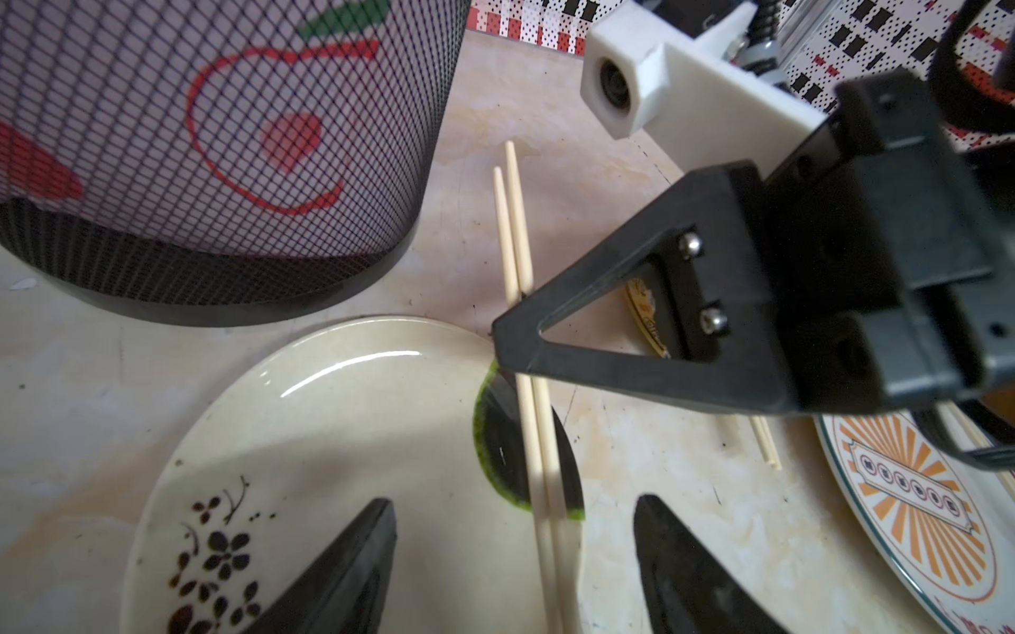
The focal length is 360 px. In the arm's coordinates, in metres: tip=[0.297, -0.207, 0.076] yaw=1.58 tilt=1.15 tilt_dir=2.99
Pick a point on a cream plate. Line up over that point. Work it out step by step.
Cream plate: pixel (357, 419)
Spot straight below the gripper: (462, 544)
Gap right in the image ≈ -0.050 m
Gap up in the image ≈ 0.041 m
Image right, in the arm's axes = (cos(yaw), sin(yaw)) = (cos(1.58), sin(1.58)) = (-0.009, 1.000)
Image up, in the arm's axes = (-sin(yaw), cos(yaw)) = (-1.000, -0.009)
Move = gap right * image right + gap up * image up = -0.050 * (-0.009, 1.000) + 0.041 * (-1.000, -0.009) = (-0.041, -0.050) m
Target = tip + move = (0.297, -0.207) + (-0.041, -0.050) = (0.256, -0.257) m
Length of the move = sqrt((-0.041)^2 + (-0.050)^2) = 0.065 m
Lined up before the move (within 0.02 m)? 0.065 >= 0.02, so no
